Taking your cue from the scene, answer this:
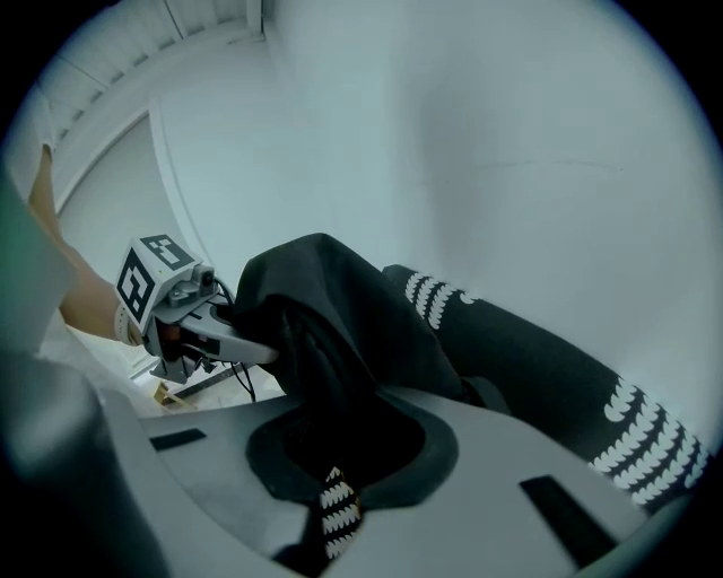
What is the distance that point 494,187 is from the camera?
0.782 ft

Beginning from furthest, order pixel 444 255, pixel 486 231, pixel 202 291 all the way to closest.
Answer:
pixel 444 255, pixel 486 231, pixel 202 291

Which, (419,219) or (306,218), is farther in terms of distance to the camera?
(306,218)

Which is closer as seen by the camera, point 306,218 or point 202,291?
point 202,291

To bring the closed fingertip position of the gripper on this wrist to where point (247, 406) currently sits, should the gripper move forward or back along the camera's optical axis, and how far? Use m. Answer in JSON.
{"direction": "back", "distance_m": 0.051}

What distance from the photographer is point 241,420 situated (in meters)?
0.045

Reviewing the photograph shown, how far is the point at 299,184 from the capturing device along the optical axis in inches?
38.80

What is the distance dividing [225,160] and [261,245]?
2.039 ft

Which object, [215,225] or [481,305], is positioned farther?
[215,225]

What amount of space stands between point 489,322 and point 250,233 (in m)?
1.292

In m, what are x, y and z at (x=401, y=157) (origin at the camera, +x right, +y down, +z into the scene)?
(0.111, -0.375, 0.399)

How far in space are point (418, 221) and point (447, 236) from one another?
4.45 inches

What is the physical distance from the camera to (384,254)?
739 mm

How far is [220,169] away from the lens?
0.759m

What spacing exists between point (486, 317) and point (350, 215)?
2.602 feet

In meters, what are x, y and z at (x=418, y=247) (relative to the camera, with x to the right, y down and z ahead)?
(0.183, -0.140, 0.526)

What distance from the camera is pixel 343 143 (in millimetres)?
605

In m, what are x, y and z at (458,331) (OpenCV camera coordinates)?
(0.243, 0.101, 0.391)

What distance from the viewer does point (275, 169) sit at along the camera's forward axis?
893mm

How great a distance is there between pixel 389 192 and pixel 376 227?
0.188m

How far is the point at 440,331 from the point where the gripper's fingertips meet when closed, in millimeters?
410

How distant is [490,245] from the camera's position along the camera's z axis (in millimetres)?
299

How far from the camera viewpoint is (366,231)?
80.3cm

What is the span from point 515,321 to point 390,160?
542mm

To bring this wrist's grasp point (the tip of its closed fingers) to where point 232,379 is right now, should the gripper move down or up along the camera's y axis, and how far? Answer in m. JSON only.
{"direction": "down", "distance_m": 0.724}

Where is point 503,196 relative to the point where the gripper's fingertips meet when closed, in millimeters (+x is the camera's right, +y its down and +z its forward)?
(260, -222, 124)

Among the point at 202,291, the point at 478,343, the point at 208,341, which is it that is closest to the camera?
the point at 208,341
